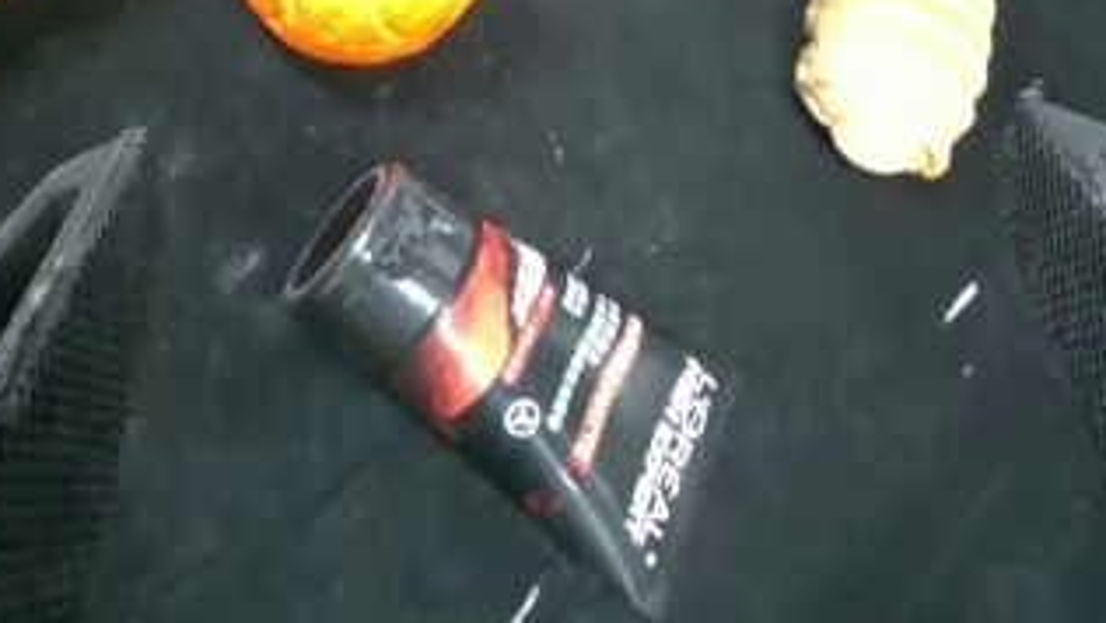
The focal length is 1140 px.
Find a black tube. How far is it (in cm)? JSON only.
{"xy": [554, 386], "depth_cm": 28.6}
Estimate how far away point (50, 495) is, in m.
0.09
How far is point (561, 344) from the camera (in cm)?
29.0
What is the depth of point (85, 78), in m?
0.31
